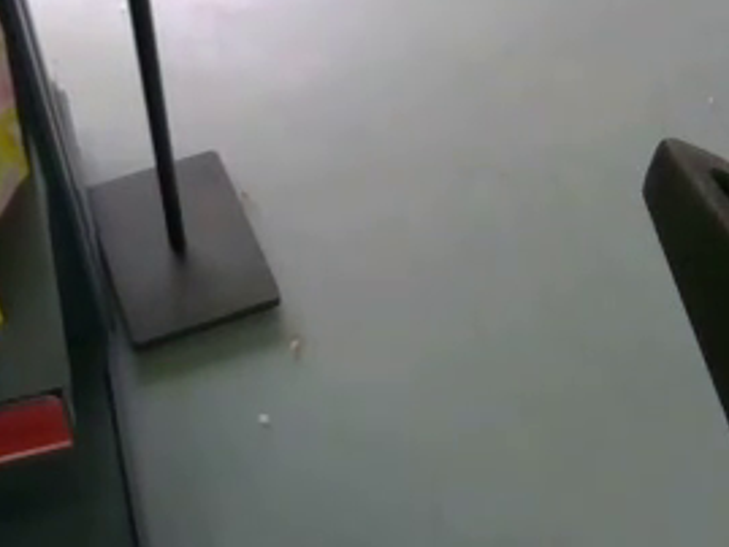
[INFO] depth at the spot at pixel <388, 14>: 1564 millimeters
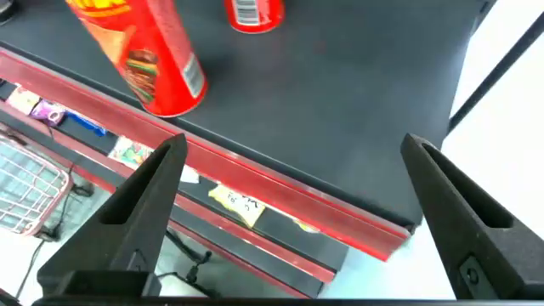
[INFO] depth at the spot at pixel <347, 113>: 251 millimeters
